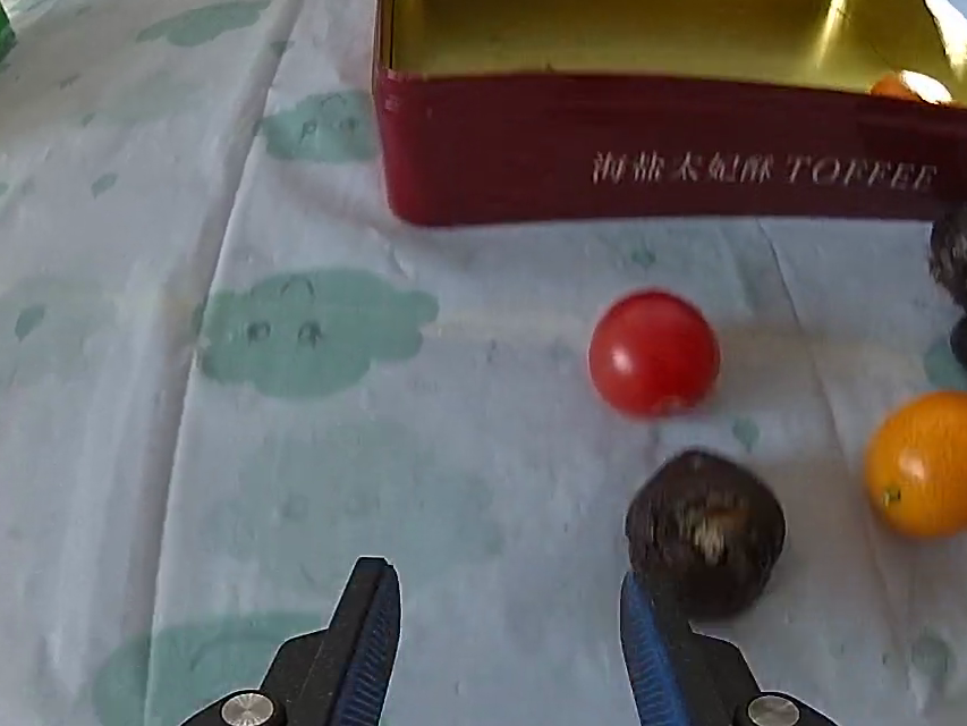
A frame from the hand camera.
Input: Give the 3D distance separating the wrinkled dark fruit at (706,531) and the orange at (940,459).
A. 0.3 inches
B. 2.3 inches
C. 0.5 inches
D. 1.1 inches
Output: B. 2.3 inches
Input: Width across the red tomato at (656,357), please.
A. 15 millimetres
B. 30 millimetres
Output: B. 30 millimetres
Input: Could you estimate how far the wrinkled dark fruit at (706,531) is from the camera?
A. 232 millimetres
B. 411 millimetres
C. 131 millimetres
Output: C. 131 millimetres
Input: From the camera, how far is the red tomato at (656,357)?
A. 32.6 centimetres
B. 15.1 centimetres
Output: B. 15.1 centimetres
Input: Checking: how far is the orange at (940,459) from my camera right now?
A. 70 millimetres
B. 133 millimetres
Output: B. 133 millimetres
